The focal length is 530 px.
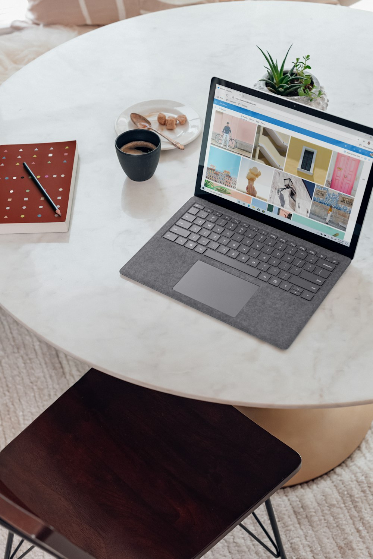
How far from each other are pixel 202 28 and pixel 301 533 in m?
1.45

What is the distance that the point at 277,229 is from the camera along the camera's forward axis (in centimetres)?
104

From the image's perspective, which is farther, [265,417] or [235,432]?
[265,417]

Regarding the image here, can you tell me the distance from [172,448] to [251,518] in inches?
22.0

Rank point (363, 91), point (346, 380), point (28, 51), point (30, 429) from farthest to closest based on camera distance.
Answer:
point (28, 51) → point (363, 91) → point (30, 429) → point (346, 380)

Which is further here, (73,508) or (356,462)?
(356,462)

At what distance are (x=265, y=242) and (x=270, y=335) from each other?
212mm

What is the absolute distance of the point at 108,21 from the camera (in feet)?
7.48

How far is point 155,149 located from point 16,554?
1072 mm

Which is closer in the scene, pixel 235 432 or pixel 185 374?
pixel 185 374

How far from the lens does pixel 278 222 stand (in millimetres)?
1026

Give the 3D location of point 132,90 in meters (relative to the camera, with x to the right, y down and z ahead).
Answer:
(-0.14, -0.49, 1.37)

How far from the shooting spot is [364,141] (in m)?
0.87

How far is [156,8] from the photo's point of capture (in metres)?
2.26

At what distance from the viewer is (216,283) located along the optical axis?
96cm

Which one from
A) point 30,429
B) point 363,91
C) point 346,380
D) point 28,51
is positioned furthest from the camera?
point 28,51

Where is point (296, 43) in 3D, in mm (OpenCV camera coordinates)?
(308, -664, 1481)

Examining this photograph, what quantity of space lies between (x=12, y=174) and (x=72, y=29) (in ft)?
4.57

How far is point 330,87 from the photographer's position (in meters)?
1.35

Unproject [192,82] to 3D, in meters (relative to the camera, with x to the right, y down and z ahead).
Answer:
(0.02, -0.52, 1.39)

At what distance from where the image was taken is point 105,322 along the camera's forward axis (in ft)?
3.00

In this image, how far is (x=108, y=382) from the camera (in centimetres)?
107

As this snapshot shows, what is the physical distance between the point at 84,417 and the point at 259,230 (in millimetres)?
499
